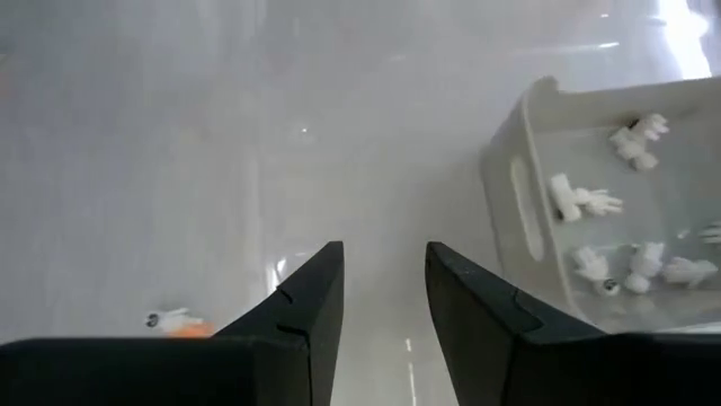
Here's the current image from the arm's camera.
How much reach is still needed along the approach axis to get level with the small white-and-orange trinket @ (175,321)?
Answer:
around 9.0 centimeters
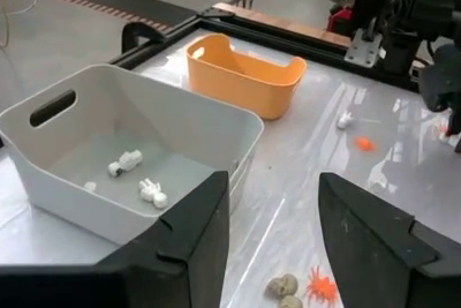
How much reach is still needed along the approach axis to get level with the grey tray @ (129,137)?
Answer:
around 28.4 centimeters
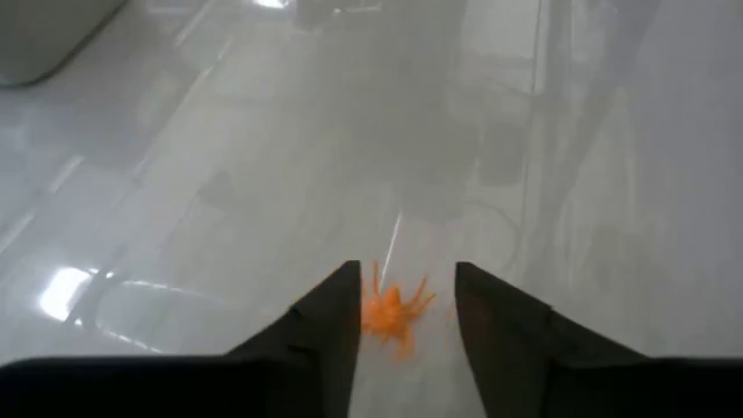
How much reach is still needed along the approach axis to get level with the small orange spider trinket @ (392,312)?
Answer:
around 1.5 centimeters
